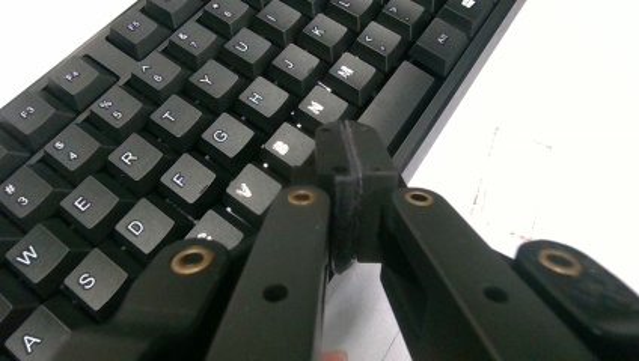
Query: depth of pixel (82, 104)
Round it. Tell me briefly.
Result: Estimated at 11 centimeters.
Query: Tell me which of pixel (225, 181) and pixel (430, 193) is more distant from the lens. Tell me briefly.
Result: Farther: pixel (225, 181)
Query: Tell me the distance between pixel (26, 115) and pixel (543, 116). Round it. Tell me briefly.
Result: Somewhere around 20 centimeters.
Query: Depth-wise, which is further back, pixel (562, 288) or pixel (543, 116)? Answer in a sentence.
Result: The farther one is pixel (543, 116).
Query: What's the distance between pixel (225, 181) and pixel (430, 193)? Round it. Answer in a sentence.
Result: That's roughly 6 centimeters.
